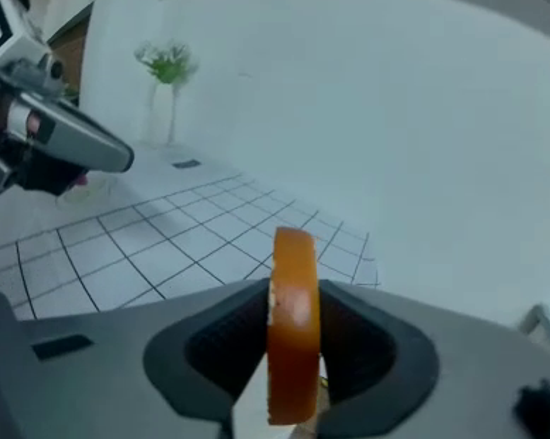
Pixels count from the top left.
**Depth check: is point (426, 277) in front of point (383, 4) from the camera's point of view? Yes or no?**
no

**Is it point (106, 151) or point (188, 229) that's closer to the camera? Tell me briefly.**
Point (106, 151), I think.

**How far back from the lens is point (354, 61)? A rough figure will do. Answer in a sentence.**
I'd estimate 350 millimetres.

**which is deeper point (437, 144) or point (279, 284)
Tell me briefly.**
Point (437, 144), I'd say.

